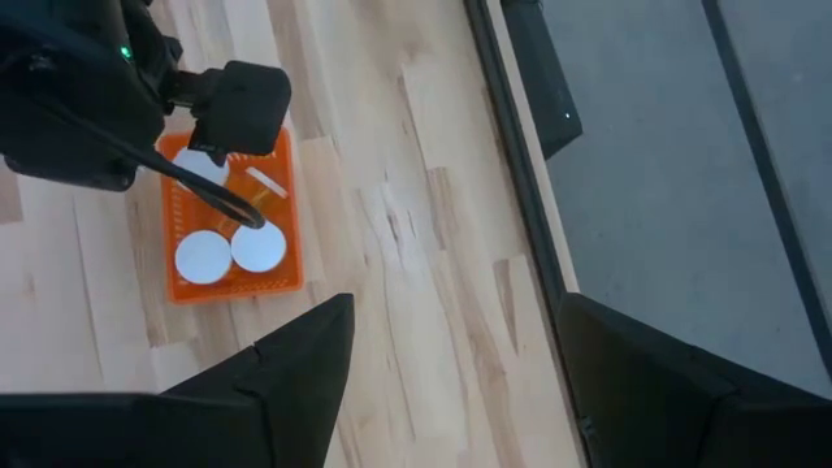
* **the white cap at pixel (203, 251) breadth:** 1.8 inches
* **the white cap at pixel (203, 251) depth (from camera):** 14.1 inches
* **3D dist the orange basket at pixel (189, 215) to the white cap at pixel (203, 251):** 2.5 inches
